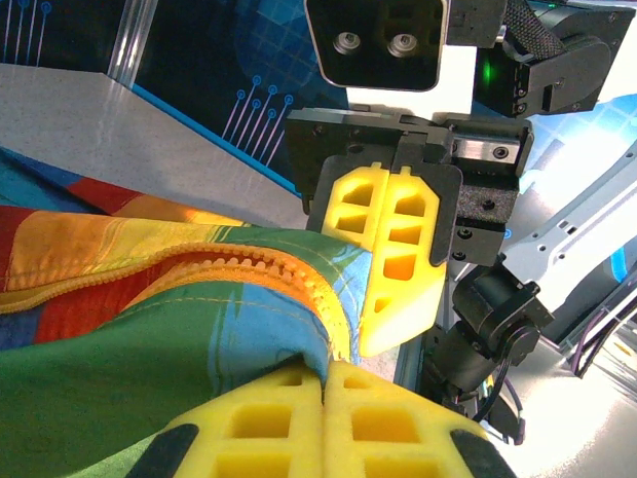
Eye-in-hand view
**Distance of the point at (303, 82) from the lens (millimetres)? No need to be exact.**
about 741 millimetres

**Please determine whether the point at (182, 122) is closer to the camera than the point at (303, 352).**
no

**how far between the point at (512, 369) and the point at (303, 82)
In millimetres, please. No need to be exact.**
about 593 millimetres

**Which one is closer to the lens, the point at (587, 170) or the point at (140, 381), in this image?**
the point at (140, 381)

**Which is at less depth: the point at (512, 369) or the point at (156, 20)?**
the point at (512, 369)

